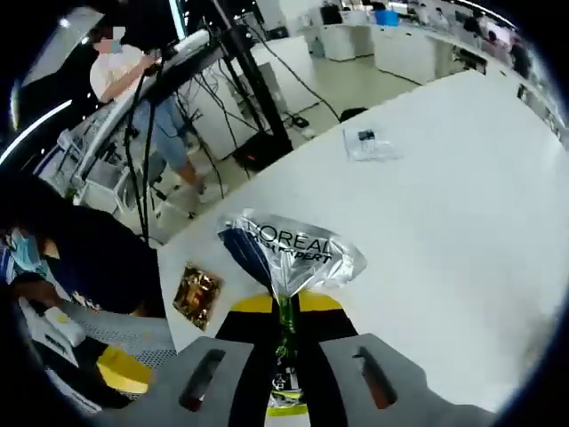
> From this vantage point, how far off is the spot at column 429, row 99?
216 millimetres
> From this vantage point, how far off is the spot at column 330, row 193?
182 millimetres
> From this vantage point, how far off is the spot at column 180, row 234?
226 millimetres
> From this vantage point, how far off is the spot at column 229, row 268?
175 millimetres
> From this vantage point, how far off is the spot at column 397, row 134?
194 millimetres
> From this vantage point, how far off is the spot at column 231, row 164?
1595 millimetres
